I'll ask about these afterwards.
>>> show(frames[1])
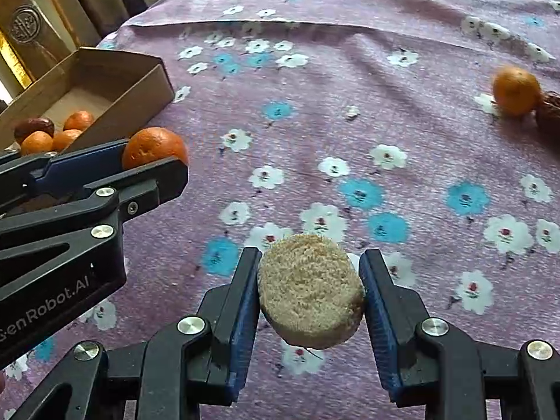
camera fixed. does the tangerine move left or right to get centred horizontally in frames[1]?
Left.
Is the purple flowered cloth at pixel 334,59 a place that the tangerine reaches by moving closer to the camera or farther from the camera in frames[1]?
Farther.
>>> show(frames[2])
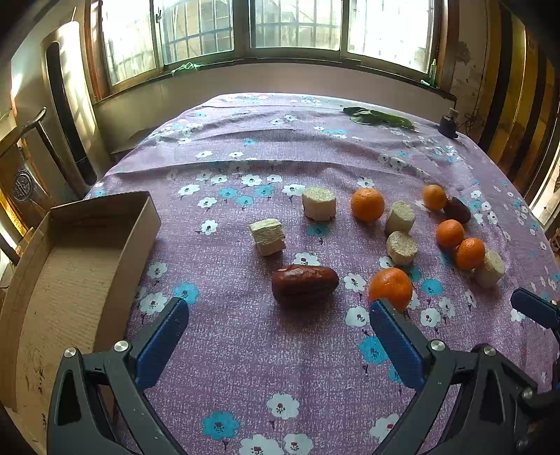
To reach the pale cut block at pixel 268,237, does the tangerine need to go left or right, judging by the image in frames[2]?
Left.
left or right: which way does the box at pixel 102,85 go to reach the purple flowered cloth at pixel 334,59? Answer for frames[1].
Right.
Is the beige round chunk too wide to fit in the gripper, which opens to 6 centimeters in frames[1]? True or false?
False.
